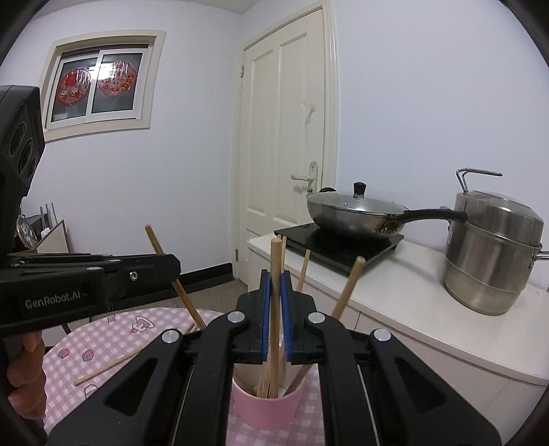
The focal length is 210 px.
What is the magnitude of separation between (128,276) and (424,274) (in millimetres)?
594

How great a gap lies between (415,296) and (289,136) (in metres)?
1.003

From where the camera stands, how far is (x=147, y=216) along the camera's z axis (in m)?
1.341

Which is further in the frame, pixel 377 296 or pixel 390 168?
pixel 390 168

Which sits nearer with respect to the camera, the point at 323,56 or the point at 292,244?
the point at 292,244

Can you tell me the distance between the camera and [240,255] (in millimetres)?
1732

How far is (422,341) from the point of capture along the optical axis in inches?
9.79

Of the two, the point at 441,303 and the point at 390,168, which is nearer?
the point at 441,303

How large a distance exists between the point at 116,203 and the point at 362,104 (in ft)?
5.141

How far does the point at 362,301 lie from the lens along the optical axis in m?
0.358

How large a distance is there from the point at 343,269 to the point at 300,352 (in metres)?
0.406

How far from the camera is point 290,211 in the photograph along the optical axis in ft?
3.904

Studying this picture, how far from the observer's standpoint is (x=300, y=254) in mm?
566

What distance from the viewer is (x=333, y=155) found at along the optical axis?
0.899 meters

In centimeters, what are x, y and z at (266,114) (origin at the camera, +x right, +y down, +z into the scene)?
(-4.7, -69.9, 123.4)

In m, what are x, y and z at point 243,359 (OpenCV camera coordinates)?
(-0.011, 0.049, 0.065)

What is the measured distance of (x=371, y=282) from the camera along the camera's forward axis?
1.381 feet
